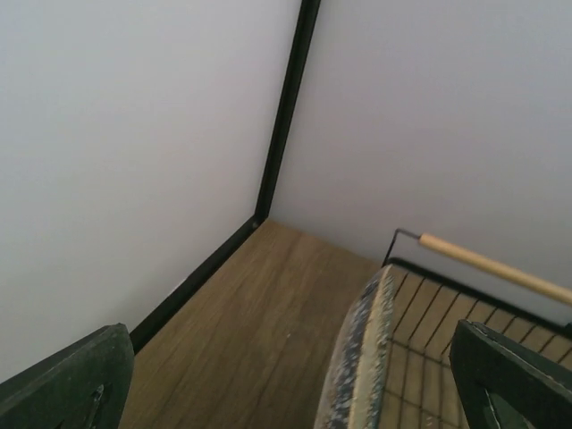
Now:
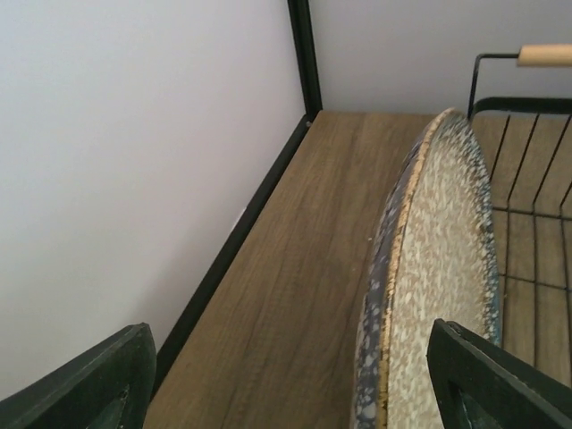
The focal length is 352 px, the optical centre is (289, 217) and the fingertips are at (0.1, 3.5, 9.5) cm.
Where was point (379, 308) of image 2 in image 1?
[357, 355]
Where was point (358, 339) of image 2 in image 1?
[337, 373]
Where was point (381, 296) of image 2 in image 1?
[358, 349]
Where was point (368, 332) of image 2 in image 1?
[348, 367]
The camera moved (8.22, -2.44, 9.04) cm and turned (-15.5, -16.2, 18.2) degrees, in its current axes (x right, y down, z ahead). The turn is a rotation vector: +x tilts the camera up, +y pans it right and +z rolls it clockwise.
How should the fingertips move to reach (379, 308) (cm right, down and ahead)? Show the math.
In image 1: (357, 355)
Lens distortion: small
Corrected for the turn = (357, 355) rotated by (15.5, 16.2, -18.2) degrees = (489, 218)
Parallax in x = 489 − 379 = 110 px
Pixels from centre = 489 − 289 = 200 px
Depth = (focal length × move right − pixels from centre × move ahead) / parallax = (352 × 8.22 − 200 × 9.04) / 110 = (2893.44 − 1808) / 110 = 1085.44 / 110 = 9.9 cm
Right of the camera = (x − centre x) × depth / focal length = (379 − 289) × 9.9 / 352 = 2.5 cm
Down from the camera = (y − centre y) × depth / focal length = (308 − 217) × 9.9 / 352 = 2.6 cm
Offset = (right, down, depth) − fingertips = (2.5, 2.6, 9.9) − (0.1, 3.5, 9.5) = (2.4, -0.9, 0.4) cm
Is that point where the fingertips would close? maybe
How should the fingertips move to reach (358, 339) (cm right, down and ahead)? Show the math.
In image 1: (337, 373)
Lens distortion: small
Corrected for the turn = (337, 373) rotated by (15.5, 16.2, -18.2) degrees = (471, 241)
Parallax in x = 471 − 358 = 113 px
Pixels from centre = 471 − 289 = 182 px
Depth = (focal length × move right − pixels from centre × move ahead) / parallax = (352 × 8.22 − 182 × 9.04) / 113 = (2893.44 − 1645.28) / 113 = 1248.16 / 113 = 11.0 cm
Right of the camera = (x − centre x) × depth / focal length = (358 − 289) × 11.0 / 352 = 2.2 cm
Down from the camera = (y − centre y) × depth / focal length = (339 − 217) × 11.0 / 352 = 3.8 cm
Offset = (right, down, depth) − fingertips = (2.2, 3.8, 11.0) − (0.1, 3.5, 9.5) = (2.1, 0.3, 1.5) cm
Is that point where the fingertips would close? maybe
